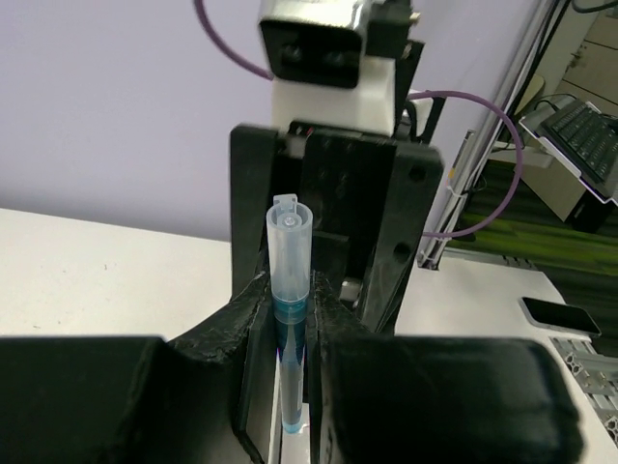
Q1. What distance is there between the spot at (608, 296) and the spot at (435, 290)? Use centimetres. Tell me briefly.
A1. 229.8 cm or so.

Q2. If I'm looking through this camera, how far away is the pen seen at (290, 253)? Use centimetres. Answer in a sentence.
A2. Its depth is about 10.5 cm.

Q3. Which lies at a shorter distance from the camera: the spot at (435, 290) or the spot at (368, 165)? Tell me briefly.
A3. Closer: the spot at (368, 165)

